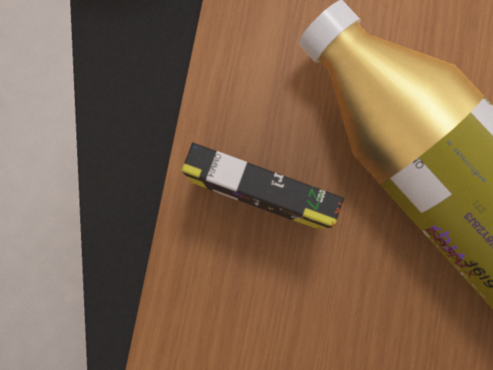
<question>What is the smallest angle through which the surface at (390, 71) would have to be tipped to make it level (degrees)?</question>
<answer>About 26°.</answer>
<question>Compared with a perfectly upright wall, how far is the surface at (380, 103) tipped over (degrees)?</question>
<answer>About 50°.</answer>
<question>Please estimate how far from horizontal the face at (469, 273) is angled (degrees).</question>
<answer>About 81°.</answer>
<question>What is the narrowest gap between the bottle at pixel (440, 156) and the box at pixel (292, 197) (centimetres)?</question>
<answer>About 2.3 cm.</answer>
